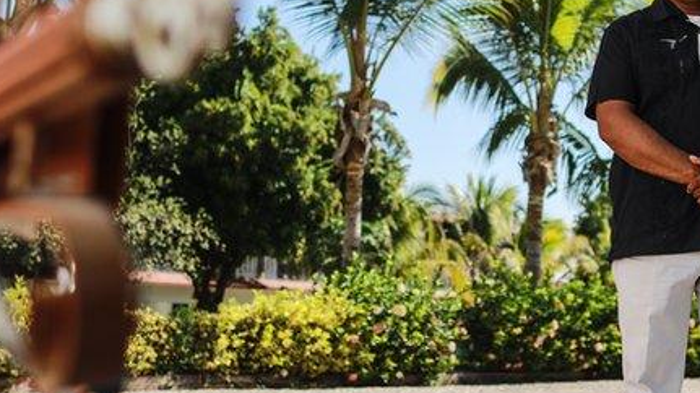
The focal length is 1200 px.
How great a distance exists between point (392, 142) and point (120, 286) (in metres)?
27.8

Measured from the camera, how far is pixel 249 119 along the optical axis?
21285 mm

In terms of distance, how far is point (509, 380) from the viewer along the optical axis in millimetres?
14183

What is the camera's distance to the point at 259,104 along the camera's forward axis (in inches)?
854

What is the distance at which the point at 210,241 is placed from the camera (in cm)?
2126

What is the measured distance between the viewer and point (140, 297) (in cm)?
82

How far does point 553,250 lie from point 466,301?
16.8 meters

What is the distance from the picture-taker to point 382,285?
13.4m

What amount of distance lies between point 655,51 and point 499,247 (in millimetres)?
30447

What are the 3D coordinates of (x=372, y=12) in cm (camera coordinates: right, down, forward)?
(28, -223, 1451)

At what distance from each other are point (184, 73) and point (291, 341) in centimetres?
1164

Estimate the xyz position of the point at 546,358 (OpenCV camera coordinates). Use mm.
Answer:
(2389, 1963, 14505)

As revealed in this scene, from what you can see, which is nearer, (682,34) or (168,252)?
(682,34)

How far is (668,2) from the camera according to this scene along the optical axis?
3.53 m

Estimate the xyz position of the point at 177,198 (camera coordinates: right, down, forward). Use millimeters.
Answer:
(-2949, 35, 21013)

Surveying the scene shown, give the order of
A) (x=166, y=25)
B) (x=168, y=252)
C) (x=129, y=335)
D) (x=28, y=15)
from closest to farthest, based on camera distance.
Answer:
(x=166, y=25)
(x=129, y=335)
(x=28, y=15)
(x=168, y=252)

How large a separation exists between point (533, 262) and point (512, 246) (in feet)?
55.0

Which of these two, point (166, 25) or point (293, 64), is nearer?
point (166, 25)

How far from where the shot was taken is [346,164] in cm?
1469

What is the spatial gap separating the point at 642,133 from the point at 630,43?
0.34m

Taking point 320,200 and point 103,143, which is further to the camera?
point 320,200

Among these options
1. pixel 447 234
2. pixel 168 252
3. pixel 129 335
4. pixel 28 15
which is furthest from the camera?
pixel 447 234

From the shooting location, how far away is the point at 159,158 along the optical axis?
69.4ft
